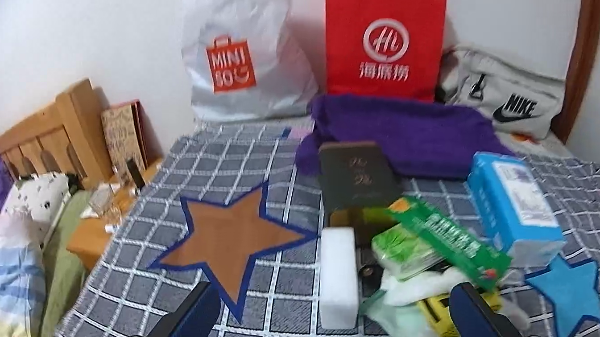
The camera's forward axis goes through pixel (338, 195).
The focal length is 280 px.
**Question:** If the camera's axes are x right, y up, z backward, what are the coordinates of the orange star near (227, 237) relative to the camera, in cm?
**Answer:** (-12.6, -3.6, -30.1)

